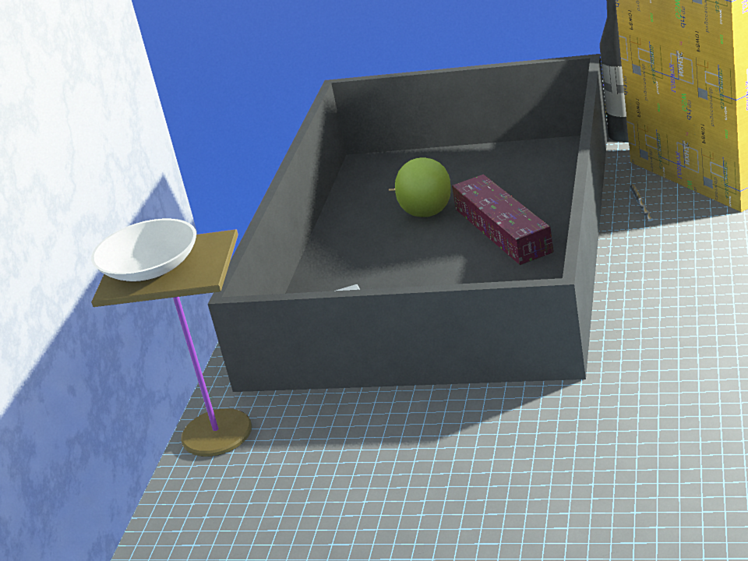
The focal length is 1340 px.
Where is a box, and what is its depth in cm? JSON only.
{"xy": [502, 219], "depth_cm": 167.2}
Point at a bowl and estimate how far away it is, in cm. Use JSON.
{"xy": [144, 249], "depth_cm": 137.5}
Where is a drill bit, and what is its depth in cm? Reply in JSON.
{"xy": [640, 202], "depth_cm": 171.6}
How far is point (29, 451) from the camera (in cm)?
169.5
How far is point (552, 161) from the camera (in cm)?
186.6
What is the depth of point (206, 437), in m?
1.447
